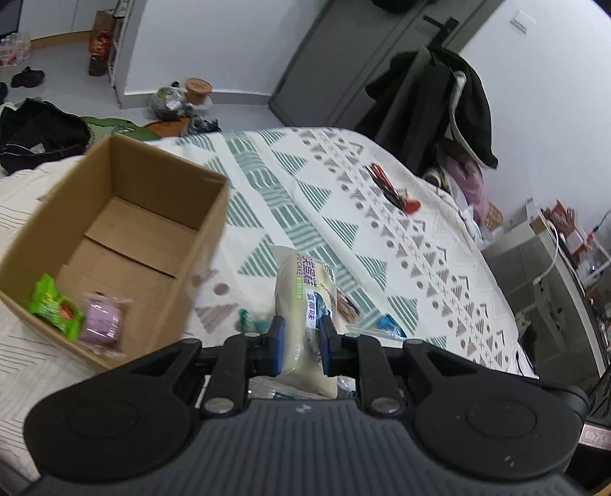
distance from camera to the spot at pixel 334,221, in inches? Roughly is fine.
18 in.
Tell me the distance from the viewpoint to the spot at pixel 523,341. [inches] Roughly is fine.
28 in.
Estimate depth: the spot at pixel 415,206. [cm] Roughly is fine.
60 cm.
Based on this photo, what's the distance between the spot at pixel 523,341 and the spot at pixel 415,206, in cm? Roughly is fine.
64 cm.
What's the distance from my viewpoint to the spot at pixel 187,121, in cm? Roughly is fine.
111 cm.
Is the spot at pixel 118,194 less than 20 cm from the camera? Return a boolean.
False
